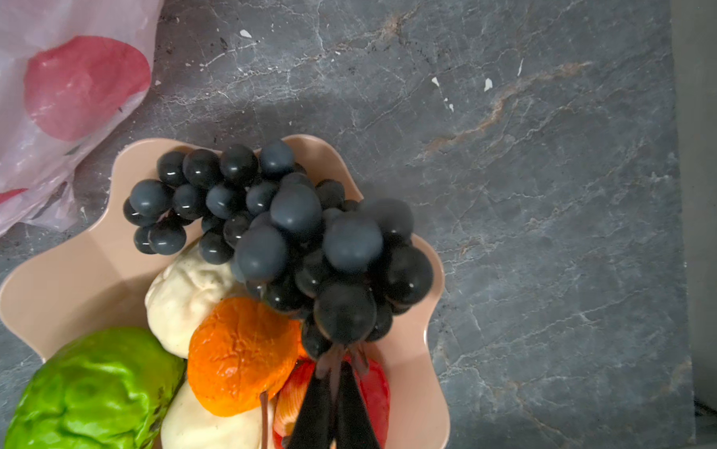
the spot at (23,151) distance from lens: 11 centimeters.
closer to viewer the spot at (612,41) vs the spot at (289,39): The spot at (289,39).
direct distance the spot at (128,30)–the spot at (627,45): 39 centimeters.
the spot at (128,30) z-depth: 12 centimeters.
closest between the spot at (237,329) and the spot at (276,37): The spot at (237,329).
